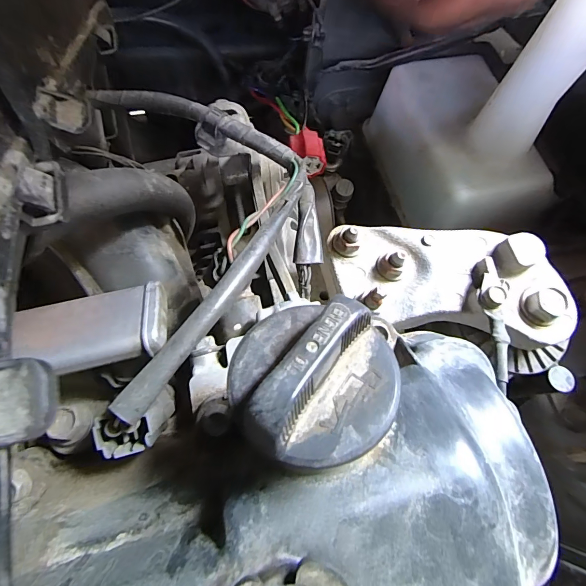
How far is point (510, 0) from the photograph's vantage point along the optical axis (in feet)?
0.62

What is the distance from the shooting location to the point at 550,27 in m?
0.22

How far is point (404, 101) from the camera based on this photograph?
321 millimetres

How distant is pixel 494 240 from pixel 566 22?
0.13 meters

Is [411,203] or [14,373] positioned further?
[411,203]

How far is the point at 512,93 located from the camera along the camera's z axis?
256mm

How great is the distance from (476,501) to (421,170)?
0.894 ft

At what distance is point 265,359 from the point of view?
0.342ft

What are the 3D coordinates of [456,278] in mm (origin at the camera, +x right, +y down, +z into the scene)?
(96, -9, 211)

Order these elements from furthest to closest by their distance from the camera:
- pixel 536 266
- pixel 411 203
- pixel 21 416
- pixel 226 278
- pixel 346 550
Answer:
pixel 411 203, pixel 536 266, pixel 226 278, pixel 346 550, pixel 21 416

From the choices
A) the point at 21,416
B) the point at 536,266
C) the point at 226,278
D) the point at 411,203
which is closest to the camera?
the point at 21,416

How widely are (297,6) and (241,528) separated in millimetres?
414

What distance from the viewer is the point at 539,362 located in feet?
0.73

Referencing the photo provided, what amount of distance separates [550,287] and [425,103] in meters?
0.20

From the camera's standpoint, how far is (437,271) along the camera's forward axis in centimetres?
21.5

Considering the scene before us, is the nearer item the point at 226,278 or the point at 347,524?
the point at 347,524

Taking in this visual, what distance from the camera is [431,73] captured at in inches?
12.70

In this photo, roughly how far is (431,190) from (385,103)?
0.11m

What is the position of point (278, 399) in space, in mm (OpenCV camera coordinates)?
(-3, 24, 82)

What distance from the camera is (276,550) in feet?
0.32

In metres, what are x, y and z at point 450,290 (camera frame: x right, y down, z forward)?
(0.091, -0.001, 0.208)

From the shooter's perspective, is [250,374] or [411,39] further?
[411,39]

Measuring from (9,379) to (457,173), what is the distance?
0.31 meters
